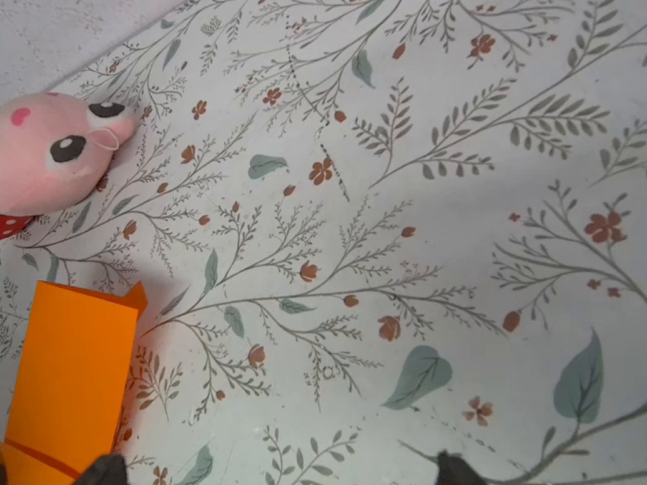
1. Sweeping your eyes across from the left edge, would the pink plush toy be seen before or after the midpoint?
before
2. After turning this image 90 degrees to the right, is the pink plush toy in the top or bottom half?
top
